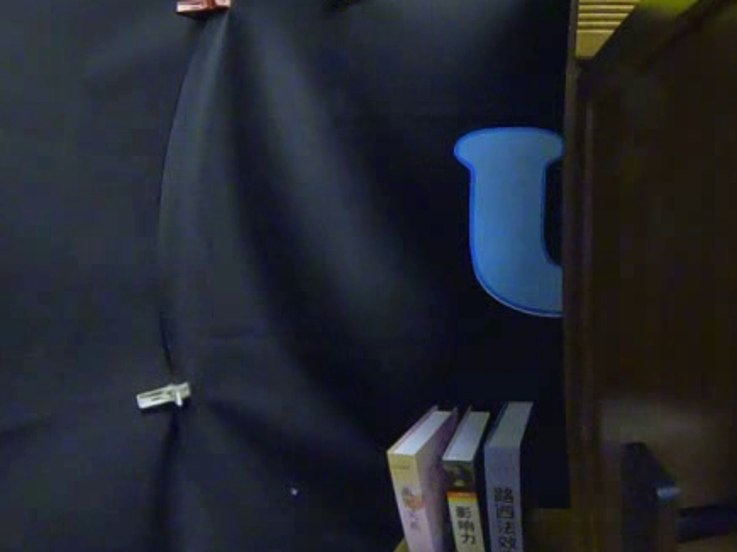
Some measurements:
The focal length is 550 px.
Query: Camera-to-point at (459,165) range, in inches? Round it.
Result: 31 inches
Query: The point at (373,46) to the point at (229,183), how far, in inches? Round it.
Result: 13 inches
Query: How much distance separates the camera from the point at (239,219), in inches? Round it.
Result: 36 inches
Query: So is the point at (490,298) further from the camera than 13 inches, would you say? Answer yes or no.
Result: yes
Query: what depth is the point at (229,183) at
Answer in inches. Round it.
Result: 36 inches
